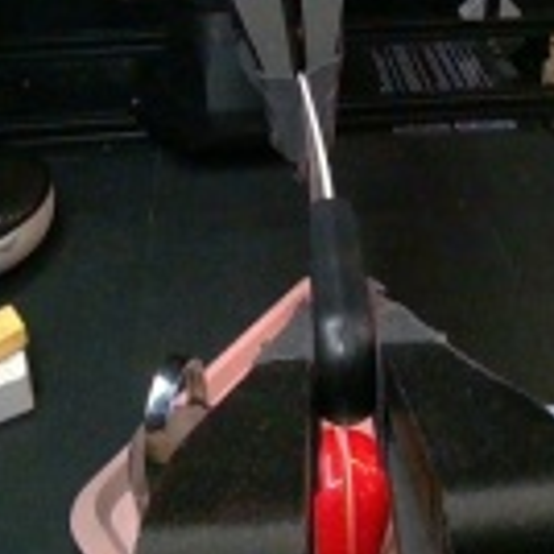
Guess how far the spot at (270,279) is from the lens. 470 millimetres
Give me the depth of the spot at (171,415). 317 millimetres
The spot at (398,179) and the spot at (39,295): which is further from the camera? the spot at (398,179)
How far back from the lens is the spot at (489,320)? 434 millimetres
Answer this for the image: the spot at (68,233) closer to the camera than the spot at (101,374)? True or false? false
